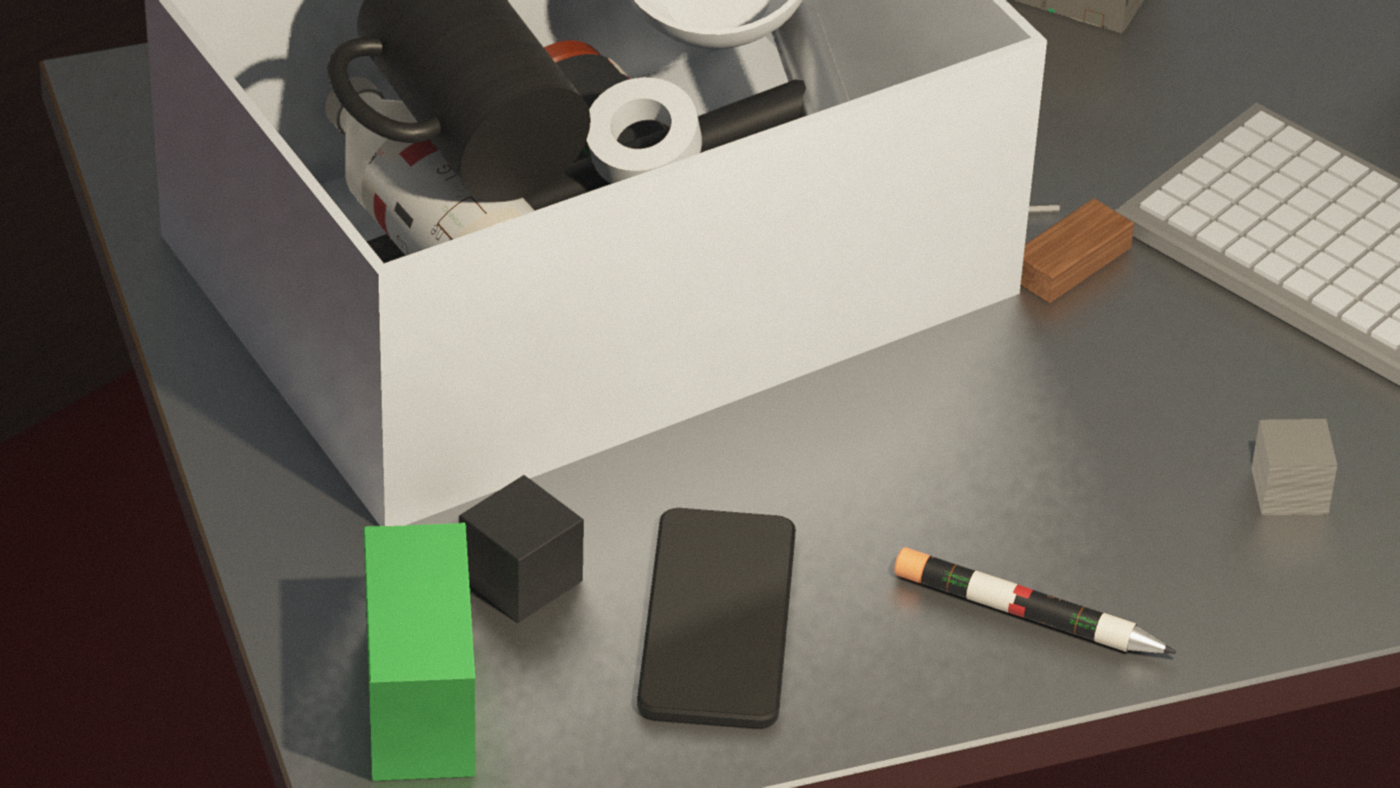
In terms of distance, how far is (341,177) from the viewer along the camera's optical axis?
2320mm

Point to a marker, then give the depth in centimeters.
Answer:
[1026, 602], 208.1 centimeters

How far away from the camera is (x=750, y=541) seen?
2113 millimetres

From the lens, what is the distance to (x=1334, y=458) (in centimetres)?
213.3

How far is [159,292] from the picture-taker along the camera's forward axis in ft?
7.380

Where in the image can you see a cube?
(1294, 467)

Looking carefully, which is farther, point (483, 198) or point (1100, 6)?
point (1100, 6)

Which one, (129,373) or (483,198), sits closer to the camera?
(483,198)

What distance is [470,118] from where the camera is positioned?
209.6 cm

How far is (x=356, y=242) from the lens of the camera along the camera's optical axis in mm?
2023

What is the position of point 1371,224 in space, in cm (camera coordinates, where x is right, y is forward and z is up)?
(36.2, 229.6, 9.1)

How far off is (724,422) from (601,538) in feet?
0.351

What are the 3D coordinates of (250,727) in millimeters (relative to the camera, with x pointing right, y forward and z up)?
(-339, 3210, -252)

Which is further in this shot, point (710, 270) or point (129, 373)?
point (129, 373)

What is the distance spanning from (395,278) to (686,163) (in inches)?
6.33

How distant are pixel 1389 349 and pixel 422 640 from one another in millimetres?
568

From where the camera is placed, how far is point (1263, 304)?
226.2 centimetres

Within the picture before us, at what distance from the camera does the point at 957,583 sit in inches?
82.33

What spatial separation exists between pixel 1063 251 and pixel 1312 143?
17.8cm
